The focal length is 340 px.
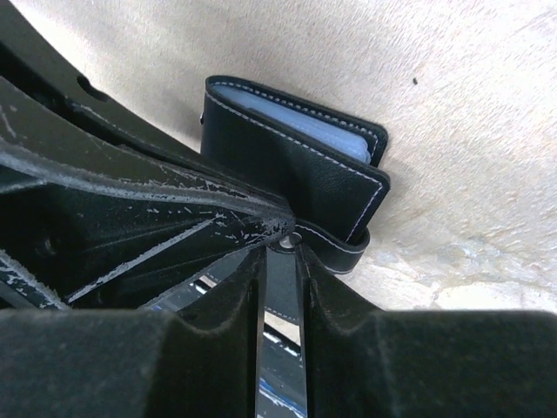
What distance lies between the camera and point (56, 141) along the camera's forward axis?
0.073 m

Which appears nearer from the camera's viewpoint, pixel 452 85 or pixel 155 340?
pixel 155 340

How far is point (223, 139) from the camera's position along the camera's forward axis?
0.457 ft

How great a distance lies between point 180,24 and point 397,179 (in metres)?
0.106

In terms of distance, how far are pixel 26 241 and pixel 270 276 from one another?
10.6 cm

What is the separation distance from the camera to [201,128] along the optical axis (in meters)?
0.161

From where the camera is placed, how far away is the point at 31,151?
66 mm

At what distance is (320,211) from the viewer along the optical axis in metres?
0.136

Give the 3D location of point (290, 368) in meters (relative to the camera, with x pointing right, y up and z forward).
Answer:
(0.004, -0.110, 0.242)

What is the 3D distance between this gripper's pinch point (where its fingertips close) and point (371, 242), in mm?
41

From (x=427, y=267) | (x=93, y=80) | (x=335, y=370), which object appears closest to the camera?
(x=335, y=370)

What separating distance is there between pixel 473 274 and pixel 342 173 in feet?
0.234

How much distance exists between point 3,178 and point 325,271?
85mm

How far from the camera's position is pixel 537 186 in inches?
4.39

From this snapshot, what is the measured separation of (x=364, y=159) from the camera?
125 millimetres

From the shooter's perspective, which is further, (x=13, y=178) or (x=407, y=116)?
(x=407, y=116)

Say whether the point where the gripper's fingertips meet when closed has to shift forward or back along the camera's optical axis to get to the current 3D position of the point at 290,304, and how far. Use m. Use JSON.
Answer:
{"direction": "forward", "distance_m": 0.031}

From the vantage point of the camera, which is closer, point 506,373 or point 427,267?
point 506,373

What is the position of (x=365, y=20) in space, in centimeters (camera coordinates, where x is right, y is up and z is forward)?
(2.6, 6.1, 10.7)

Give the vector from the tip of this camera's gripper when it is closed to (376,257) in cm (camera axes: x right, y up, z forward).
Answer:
(4.4, -0.4, 0.8)

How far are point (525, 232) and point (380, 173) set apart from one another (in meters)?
0.057

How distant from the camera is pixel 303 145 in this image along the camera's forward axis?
126 millimetres

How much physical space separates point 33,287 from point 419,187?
128 mm

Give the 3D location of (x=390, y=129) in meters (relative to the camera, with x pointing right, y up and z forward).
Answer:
(0.038, 0.030, 0.123)

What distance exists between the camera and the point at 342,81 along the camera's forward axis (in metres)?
0.121

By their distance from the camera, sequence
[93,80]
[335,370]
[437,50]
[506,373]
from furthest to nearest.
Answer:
1. [93,80]
2. [437,50]
3. [335,370]
4. [506,373]

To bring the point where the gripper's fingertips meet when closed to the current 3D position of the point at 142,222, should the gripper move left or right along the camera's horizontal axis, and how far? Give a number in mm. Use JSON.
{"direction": "left", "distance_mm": 42}
